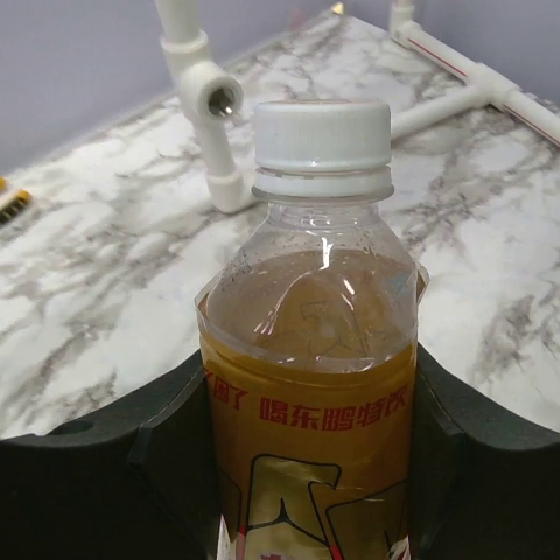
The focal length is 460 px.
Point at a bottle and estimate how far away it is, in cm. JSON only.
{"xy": [308, 315], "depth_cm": 9.2}
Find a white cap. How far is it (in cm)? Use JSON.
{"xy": [322, 146], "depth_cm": 8.8}
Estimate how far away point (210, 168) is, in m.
0.419
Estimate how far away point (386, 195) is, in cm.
10.0
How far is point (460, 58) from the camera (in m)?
0.601
